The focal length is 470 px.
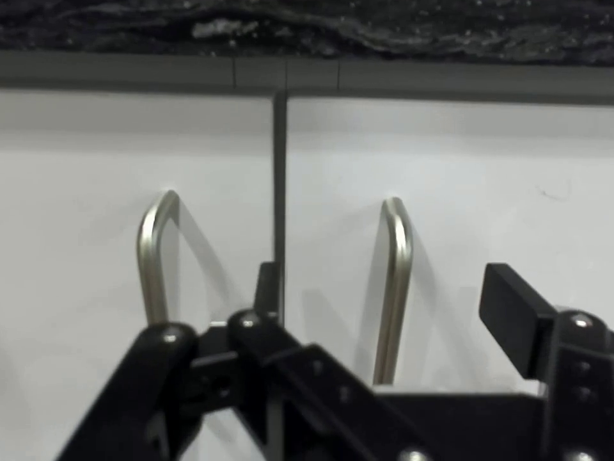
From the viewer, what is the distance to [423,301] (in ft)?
0.625

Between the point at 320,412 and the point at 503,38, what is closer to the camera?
the point at 320,412

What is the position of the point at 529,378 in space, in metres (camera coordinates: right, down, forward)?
(0.064, 0.043, 0.136)

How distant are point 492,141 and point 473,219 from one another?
2.9cm

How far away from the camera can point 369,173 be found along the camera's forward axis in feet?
0.562

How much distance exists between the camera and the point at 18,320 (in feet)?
0.667

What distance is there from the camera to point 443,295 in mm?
189

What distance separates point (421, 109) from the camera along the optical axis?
161mm

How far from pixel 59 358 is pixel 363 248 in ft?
0.476

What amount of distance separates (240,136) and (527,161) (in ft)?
0.335

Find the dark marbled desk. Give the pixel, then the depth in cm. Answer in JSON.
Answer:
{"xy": [457, 29], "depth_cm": 14.2}

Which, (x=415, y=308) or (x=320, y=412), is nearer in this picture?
(x=320, y=412)

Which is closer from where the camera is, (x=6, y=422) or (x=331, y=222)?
(x=331, y=222)

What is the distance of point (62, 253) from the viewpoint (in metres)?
0.190

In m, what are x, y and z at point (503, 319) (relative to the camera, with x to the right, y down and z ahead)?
(0.061, 0.028, 0.148)

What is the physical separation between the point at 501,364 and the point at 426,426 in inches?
5.26

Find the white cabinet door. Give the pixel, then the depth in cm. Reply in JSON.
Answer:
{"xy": [598, 205], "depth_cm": 17.3}

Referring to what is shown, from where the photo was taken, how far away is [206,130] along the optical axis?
0.546ft

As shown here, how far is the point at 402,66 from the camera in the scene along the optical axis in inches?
6.10

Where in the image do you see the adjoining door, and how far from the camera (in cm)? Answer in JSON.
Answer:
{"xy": [9, 224], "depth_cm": 18.5}
